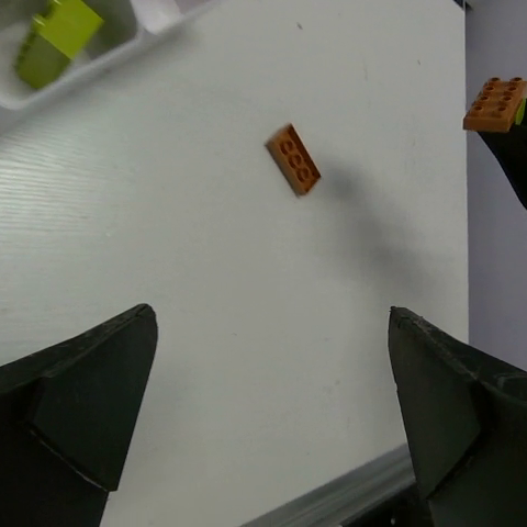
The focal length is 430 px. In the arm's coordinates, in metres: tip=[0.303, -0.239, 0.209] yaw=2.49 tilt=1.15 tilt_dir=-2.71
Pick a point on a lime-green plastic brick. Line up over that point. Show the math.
Lime-green plastic brick: at (60, 32)
Going straight down, the gripper lands at: (67, 304)
Error right in the picture ≈ -0.032 m
Error up in the picture ≈ 0.143 m
Picture right, in the arm's axes = (cos(yaw), sin(yaw)) = (cos(2.49), sin(2.49)) = (-0.795, 0.606)
Picture up, in the arm's axes = (-sin(yaw), cos(yaw)) = (-0.606, -0.795)
Move = error right · picture right + error up · picture up = -0.032 · (-0.795, 0.606) + 0.143 · (-0.606, -0.795) = (-0.061, -0.133) m
New position = tip + move = (0.303, -0.239) + (-0.061, -0.133) = (0.242, -0.372) m
Length of the move = √((-0.061)² + (-0.133)²) = 0.146 m
Already lined up (within 0.02 m)? 0.146 ≥ 0.02, so no
